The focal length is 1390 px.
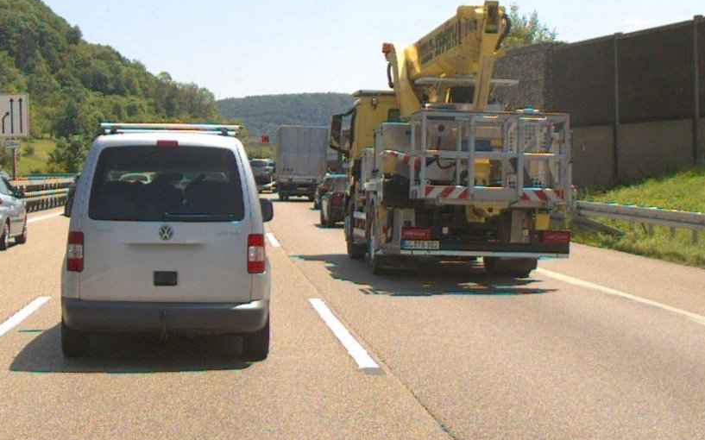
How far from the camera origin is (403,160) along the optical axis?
1979 centimetres

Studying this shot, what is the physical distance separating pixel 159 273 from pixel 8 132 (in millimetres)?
42974

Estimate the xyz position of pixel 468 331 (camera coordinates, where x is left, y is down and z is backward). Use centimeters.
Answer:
(-115, 106, -1411)

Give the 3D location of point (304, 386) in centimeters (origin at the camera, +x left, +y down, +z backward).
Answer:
(37, 119, -1055)

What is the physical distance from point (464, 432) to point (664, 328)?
6.54 metres

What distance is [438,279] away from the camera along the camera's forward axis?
66.5 feet

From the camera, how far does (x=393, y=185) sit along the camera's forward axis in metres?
20.2

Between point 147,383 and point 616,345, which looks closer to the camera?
point 147,383

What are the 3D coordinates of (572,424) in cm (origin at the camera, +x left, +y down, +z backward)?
(-135, 120, -880)

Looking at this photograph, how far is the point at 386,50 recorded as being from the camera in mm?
25371

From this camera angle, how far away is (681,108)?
42.8m

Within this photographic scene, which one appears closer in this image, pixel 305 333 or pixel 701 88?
pixel 305 333

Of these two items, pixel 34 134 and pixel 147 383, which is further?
pixel 34 134

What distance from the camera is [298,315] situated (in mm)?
15117

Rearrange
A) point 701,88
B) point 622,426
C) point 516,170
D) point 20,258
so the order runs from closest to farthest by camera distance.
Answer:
point 622,426 → point 516,170 → point 20,258 → point 701,88

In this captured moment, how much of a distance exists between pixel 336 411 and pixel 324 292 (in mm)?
8952

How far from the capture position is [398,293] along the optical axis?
59.4ft

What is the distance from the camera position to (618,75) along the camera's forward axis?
4659cm

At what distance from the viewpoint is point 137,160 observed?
41.9 feet

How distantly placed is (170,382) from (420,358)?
2465 millimetres

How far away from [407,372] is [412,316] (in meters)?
4.30

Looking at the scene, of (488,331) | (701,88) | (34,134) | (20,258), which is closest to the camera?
(488,331)

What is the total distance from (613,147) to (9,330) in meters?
36.0
